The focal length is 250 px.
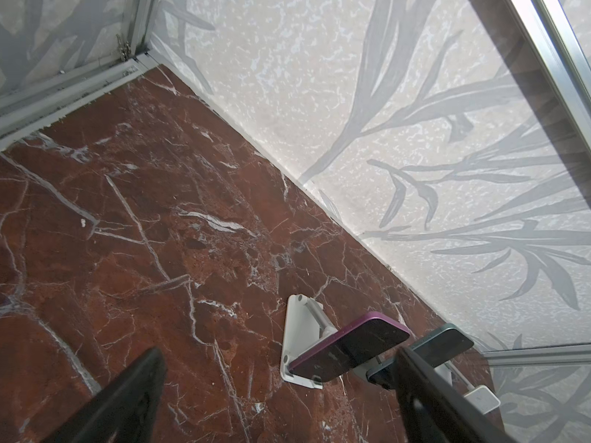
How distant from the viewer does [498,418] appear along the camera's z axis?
69.7 centimetres

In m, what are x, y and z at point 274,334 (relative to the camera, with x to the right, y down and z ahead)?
(-0.031, 0.148, 0.349)

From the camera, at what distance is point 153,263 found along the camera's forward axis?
28.2cm

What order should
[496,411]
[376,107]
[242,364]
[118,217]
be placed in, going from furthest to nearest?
[496,411] → [376,107] → [242,364] → [118,217]

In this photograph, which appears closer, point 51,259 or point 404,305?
point 51,259

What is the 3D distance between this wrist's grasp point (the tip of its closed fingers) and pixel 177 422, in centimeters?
22.8

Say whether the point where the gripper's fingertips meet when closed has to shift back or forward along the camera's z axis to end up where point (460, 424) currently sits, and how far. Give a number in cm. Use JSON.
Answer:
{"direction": "back", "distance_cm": 3.0}

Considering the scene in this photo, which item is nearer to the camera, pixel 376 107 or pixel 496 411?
pixel 376 107

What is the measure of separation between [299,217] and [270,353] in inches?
9.22

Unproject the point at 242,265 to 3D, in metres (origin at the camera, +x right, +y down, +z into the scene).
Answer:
(-0.079, 0.061, 0.361)

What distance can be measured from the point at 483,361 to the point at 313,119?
815 millimetres

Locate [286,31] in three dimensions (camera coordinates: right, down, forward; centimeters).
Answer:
(-1.6, -27.6, 38.5)

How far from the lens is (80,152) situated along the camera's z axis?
27.6cm

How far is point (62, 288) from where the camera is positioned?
221 mm

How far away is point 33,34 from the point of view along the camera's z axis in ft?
0.908

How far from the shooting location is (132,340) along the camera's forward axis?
24.1 cm

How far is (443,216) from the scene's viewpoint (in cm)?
54.6

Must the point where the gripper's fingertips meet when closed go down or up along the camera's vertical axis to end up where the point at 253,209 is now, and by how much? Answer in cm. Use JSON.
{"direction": "up", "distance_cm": 7.0}

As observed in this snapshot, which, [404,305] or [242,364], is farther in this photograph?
[404,305]

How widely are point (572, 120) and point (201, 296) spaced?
529 mm

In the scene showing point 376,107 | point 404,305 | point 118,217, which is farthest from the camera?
point 404,305

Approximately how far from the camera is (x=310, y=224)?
0.501 metres

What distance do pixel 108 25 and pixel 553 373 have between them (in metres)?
1.242

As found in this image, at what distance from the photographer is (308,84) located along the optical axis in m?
0.430

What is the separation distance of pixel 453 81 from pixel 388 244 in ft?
1.149

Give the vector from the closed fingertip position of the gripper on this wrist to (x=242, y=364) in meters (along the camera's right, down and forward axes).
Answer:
(-0.060, 0.115, 0.211)

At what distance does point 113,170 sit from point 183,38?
0.894 ft
